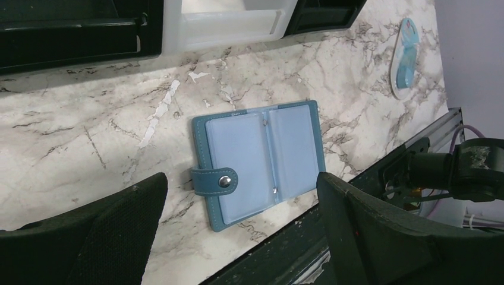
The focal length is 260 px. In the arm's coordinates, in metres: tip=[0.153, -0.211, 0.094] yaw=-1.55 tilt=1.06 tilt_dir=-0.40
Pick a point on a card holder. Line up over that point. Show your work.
Card holder: pixel (260, 151)
Going straight down, the gripper lands at: (193, 172)
Error right in the picture ≈ 0.071 m
Error up in the picture ≈ 0.018 m
Picture right, in the arm's axes = (cos(yaw), sin(yaw)) = (cos(-1.55), sin(-1.55)) = (0.021, -1.000)
Picture up, in the arm's axes = (-sin(yaw), cos(yaw)) = (1.000, 0.021)
Move = error right × picture right + error up × picture up = 0.071 × (0.021, -1.000) + 0.018 × (1.000, 0.021) = (0.019, -0.071) m
New position = tip + move = (0.153, -0.211) + (0.019, -0.071) = (0.172, -0.282) m
Length of the move = √(0.019² + (-0.071)²) = 0.073 m
Lined up before moving (within 0.02 m)? 0.073 ≥ 0.02, so no
